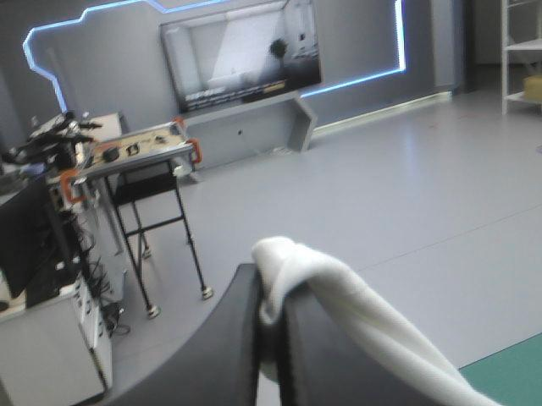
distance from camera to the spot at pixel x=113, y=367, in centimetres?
Roughly 236.3 cm.
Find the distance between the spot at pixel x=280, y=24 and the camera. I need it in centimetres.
Roughly 462.6 cm.
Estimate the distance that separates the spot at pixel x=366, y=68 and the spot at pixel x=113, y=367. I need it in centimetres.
Roughly 425.2 cm.
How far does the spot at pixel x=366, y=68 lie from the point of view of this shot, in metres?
Roughly 5.167 m.
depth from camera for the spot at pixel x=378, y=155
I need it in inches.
Roughly 171.9 in.
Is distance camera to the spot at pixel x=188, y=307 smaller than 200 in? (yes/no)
Yes.
